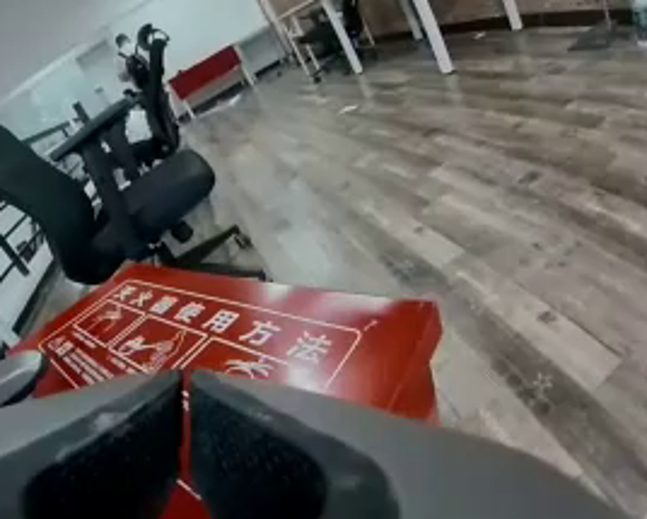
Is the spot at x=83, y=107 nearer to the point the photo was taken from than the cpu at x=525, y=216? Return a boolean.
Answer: No cpu in this image.
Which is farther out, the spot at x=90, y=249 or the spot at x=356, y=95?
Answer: spot at x=356, y=95
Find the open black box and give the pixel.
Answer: Open black box not visible.
